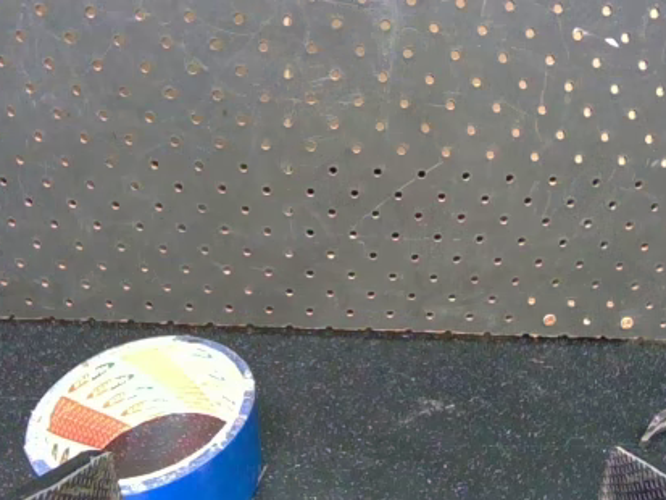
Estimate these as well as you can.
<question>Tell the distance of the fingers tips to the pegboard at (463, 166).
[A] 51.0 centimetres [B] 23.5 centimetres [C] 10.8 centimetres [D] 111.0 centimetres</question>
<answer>[B] 23.5 centimetres</answer>
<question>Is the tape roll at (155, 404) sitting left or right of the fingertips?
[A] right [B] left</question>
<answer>[B] left</answer>
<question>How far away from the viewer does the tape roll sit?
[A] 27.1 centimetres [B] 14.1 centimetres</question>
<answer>[A] 27.1 centimetres</answer>
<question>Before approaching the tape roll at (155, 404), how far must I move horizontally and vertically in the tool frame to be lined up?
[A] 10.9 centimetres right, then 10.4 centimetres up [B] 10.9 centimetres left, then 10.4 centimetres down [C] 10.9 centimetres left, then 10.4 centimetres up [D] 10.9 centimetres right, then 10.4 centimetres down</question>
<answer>[B] 10.9 centimetres left, then 10.4 centimetres down</answer>
